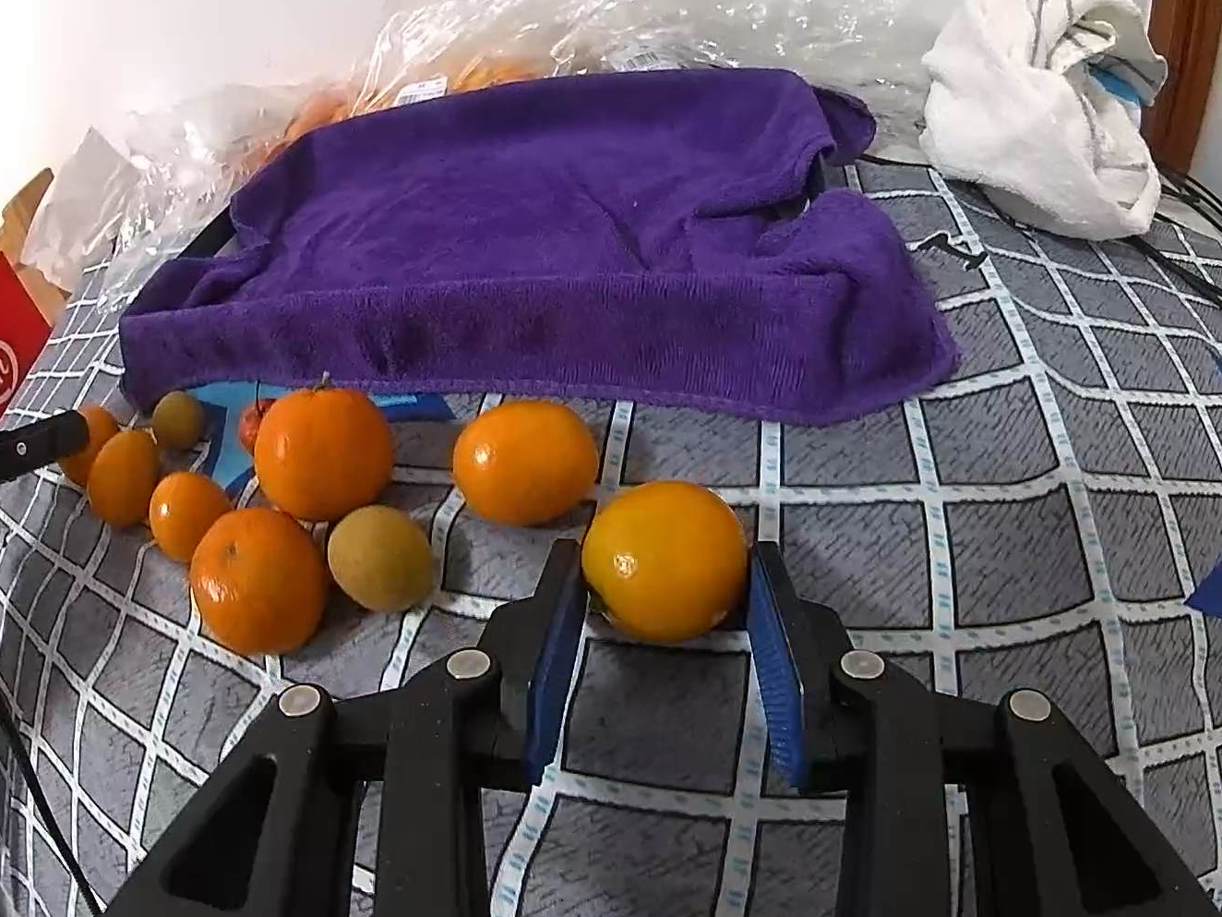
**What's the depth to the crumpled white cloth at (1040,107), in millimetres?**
About 178 millimetres

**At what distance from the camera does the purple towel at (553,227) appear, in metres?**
About 0.228 metres

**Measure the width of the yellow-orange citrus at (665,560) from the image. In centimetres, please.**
About 3.2 centimetres

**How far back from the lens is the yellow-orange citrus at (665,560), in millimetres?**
About 100 millimetres

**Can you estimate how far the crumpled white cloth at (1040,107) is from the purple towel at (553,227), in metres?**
About 0.221 metres

